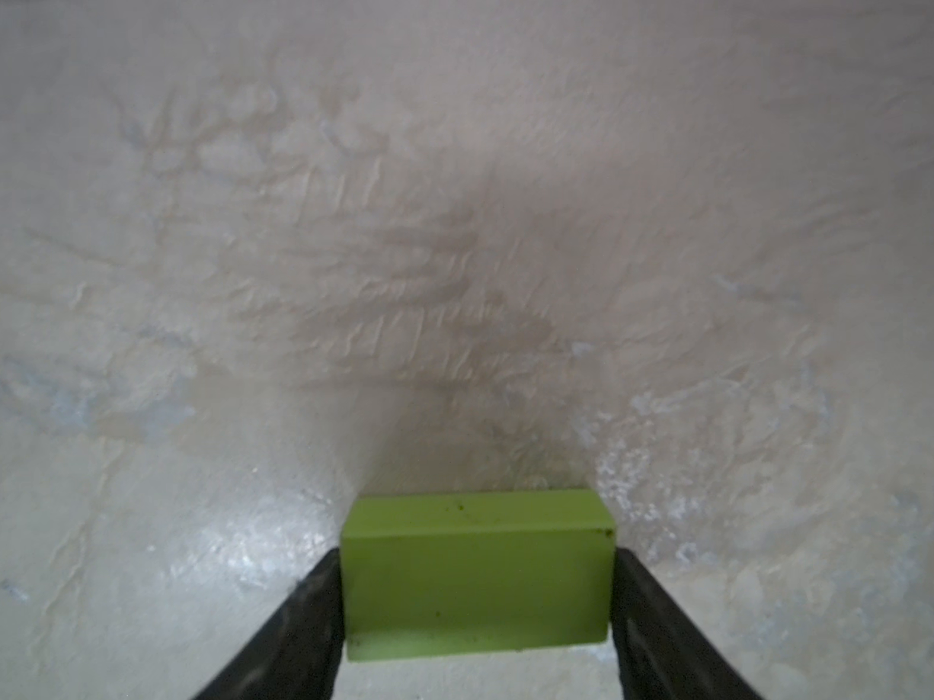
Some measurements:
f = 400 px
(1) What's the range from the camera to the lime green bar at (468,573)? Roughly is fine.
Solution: about 9 centimetres
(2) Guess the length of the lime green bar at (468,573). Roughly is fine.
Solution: about 6 centimetres
